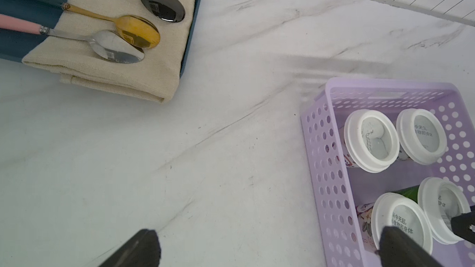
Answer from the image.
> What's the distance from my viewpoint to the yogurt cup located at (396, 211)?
From where the picture was taken, the yogurt cup located at (396, 211) is about 0.262 metres away.
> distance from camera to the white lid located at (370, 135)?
Relative to the camera, the white lid located at (370, 135) sits at a depth of 0.297 metres.
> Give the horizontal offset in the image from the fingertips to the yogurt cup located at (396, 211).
To line the gripper up with the yogurt cup located at (396, 211), it needs to move 0.150 metres to the right.
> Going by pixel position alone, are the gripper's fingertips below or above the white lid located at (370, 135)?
In the picture, the gripper's fingertips are below the white lid located at (370, 135).
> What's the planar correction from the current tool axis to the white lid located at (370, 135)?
In the gripper frame, pointing the fingers straight at the white lid located at (370, 135) calls for a shift of 0.138 metres to the right and 0.080 metres down.
